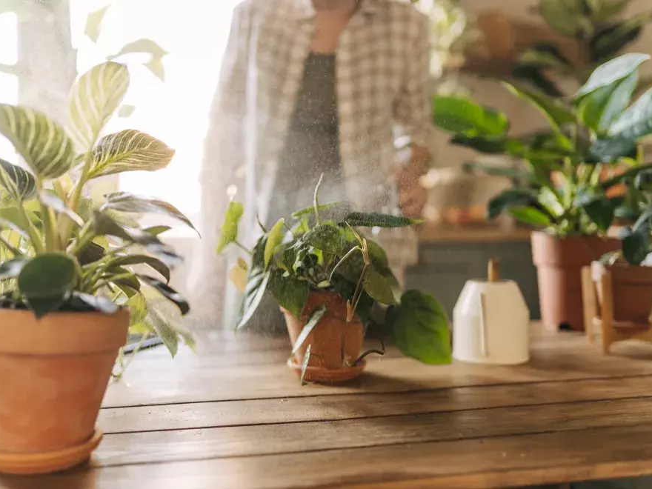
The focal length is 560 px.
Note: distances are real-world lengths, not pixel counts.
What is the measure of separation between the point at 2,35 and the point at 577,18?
1855mm

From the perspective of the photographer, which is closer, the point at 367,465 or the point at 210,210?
the point at 367,465

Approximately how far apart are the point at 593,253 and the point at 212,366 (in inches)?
36.5

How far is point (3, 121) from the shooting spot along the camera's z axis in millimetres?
548

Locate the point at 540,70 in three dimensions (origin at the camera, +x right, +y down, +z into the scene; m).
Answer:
(0.78, -0.64, 2.04)

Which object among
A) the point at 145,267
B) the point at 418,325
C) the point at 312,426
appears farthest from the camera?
the point at 145,267

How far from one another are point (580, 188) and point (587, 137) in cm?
68

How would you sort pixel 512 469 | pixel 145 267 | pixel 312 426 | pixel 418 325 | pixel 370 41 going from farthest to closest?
pixel 370 41
pixel 145 267
pixel 418 325
pixel 312 426
pixel 512 469

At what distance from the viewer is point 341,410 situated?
0.79 meters

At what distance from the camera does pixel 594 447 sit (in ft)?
2.15

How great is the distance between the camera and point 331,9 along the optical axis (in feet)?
4.30

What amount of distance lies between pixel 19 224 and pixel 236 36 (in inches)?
31.3

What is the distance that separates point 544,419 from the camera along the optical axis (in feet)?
2.49

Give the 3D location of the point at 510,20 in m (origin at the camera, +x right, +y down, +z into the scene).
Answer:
(0.66, -0.81, 2.01)

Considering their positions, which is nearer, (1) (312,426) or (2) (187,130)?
(1) (312,426)

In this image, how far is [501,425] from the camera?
731mm

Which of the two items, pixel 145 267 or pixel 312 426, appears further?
pixel 145 267

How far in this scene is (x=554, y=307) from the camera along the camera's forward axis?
55.9 inches

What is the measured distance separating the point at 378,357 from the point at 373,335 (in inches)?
3.7

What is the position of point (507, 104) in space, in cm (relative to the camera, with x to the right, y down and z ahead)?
(66, -51, 204)

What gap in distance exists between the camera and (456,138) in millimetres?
1486

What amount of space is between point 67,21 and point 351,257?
0.70 m

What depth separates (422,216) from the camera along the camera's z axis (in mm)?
1507
